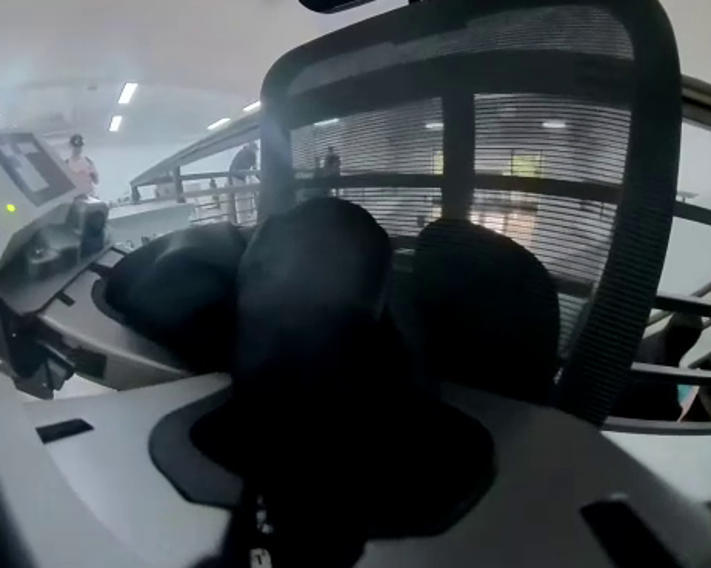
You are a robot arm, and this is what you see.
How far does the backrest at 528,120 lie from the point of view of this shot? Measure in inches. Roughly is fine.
12 inches.

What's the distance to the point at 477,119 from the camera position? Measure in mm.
It's roughly 339 millimeters from the lens.

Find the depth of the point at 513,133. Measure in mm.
The point at 513,133 sits about 326 millimeters away.

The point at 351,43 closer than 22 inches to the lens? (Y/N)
Y

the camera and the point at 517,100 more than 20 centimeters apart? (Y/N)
Y

